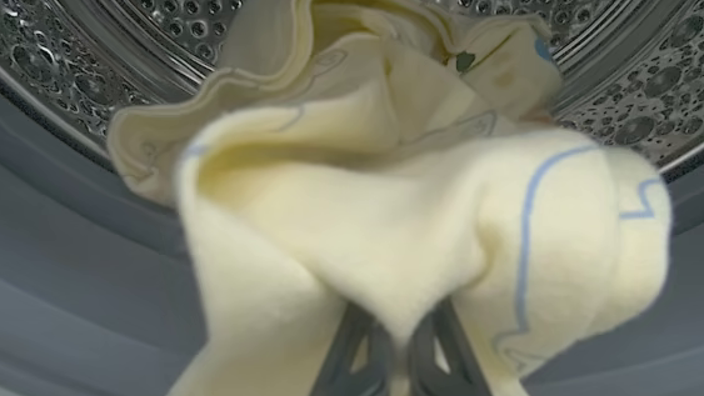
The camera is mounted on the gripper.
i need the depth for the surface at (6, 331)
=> Looks like 13.5 cm.
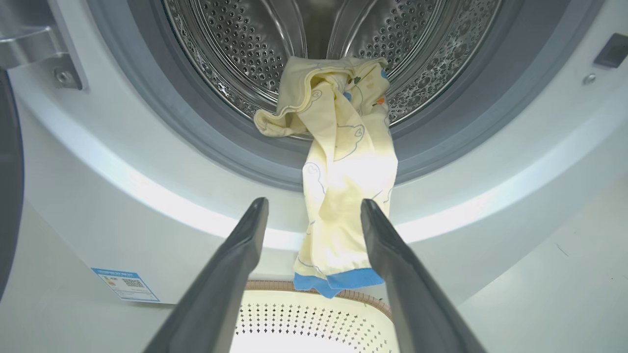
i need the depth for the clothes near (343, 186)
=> Looks like 23.0 cm.
